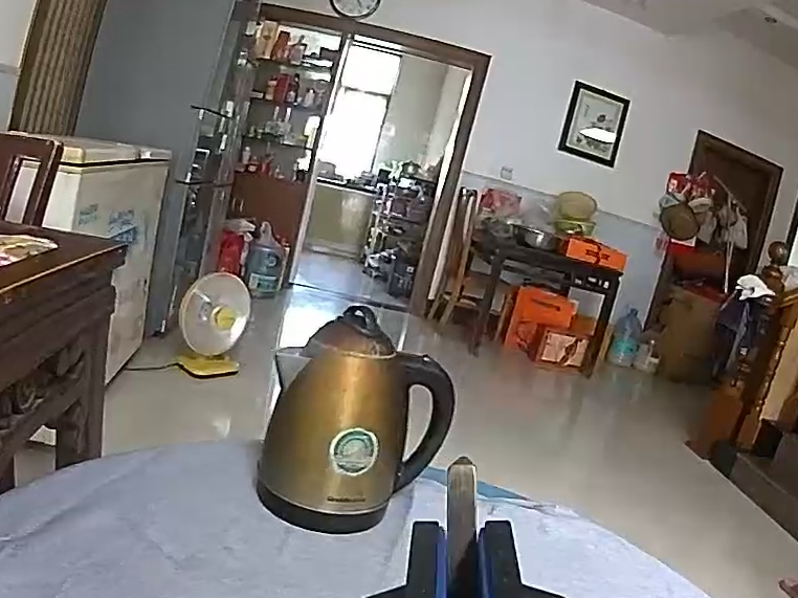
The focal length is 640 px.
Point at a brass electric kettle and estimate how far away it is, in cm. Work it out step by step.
Pixel: (332, 461)
Edge pixels: (270, 509), (398, 351)
Span in pixels = sqrt((398 - 270)^2 + (509 - 351)^2) = 203 px
Physical span ≈ 22.3 cm
Depth = focal length * physical span / span in pixels = 640 * 22.3 / 203 = 70.3 cm
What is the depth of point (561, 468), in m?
2.70
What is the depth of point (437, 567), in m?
0.11
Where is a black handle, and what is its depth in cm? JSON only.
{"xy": [425, 371], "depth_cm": 72.6}
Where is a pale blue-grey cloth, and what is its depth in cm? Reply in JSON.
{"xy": [116, 579], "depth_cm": 49.5}
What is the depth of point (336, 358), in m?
0.65
